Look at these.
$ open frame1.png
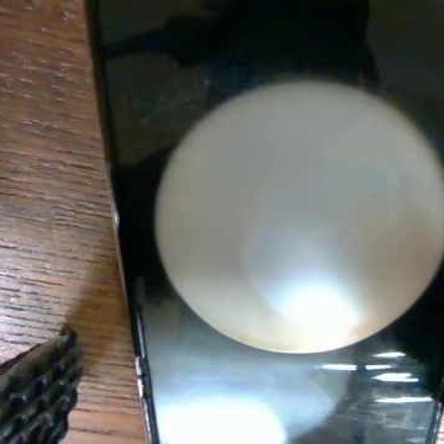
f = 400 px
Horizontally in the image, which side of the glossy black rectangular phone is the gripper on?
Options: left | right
left
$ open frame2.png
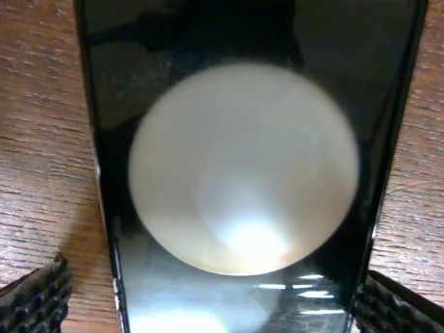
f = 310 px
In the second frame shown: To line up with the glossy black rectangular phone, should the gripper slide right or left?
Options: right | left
right
